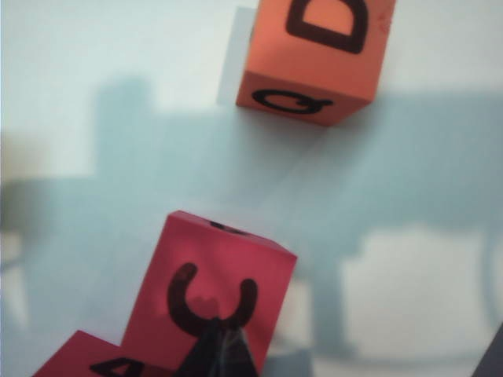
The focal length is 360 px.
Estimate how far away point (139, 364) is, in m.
0.13
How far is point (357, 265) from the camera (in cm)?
18.6
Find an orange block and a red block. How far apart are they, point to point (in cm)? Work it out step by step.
Orange block: pixel (317, 51), depth: about 13.1 cm
Red block: pixel (229, 274), depth: about 12.7 cm
Offset across the image: about 8.7 cm
Depth offset = 13.1 - 12.7 = 0.4 cm
Distance = sqrt(offset across the image^2 + depth offset^2) = sqrt(8.7^2 + 0.4^2) = 8.7 cm
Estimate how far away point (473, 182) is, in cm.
19.6
